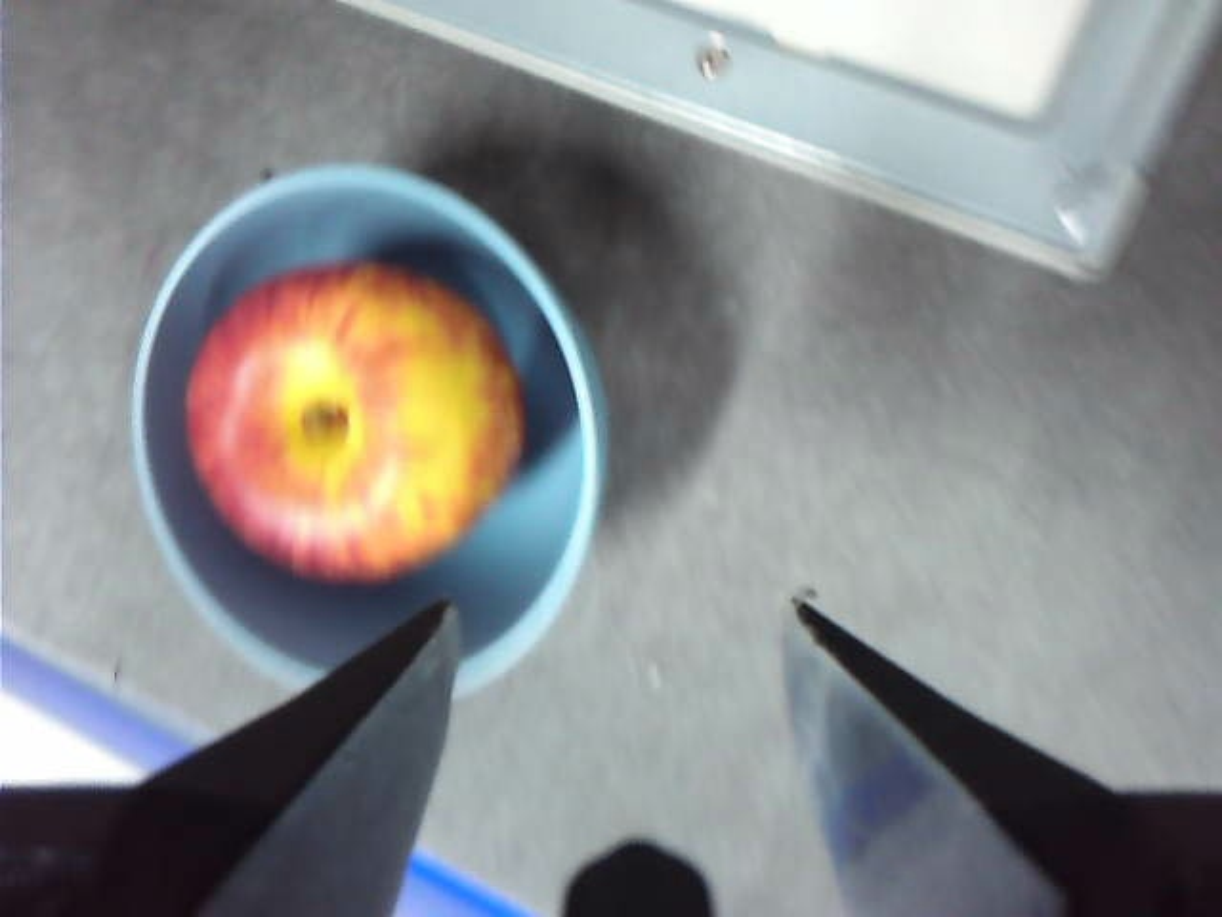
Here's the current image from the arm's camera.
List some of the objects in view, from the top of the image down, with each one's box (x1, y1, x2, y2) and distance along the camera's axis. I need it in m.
1. gray metal frame: [342, 0, 1222, 277]; 0.201 m
2. blue bowl: [132, 166, 605, 693]; 0.223 m
3. red yellow apple: [185, 264, 525, 583]; 0.189 m
4. blue white object: [0, 638, 531, 917]; 0.309 m

